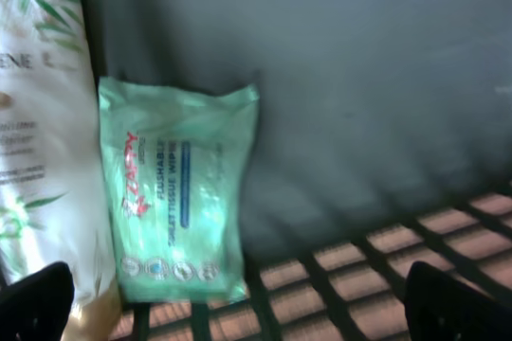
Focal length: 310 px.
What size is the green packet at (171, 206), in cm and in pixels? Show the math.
Physical size ~ 12.5 cm
Opposite edges: (166, 300), (179, 89)
Size in the image = sqrt((179 - 166)**2 + (300 - 89)**2) = 211 px
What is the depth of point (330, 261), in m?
0.193
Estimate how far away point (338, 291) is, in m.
0.175
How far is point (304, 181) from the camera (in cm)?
19.9
